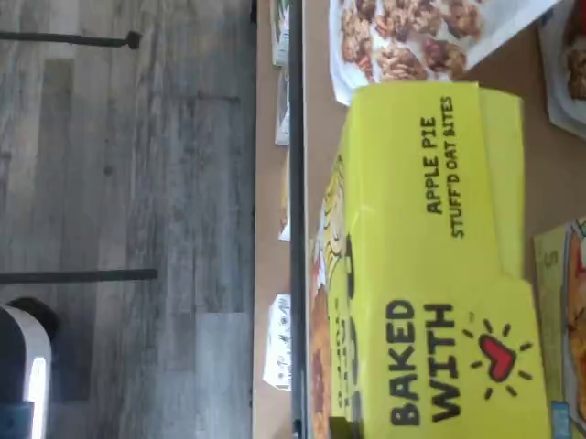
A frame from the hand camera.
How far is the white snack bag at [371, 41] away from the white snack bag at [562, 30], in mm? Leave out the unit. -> 128
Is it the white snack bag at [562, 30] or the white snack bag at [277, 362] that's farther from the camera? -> white snack bag at [277, 362]
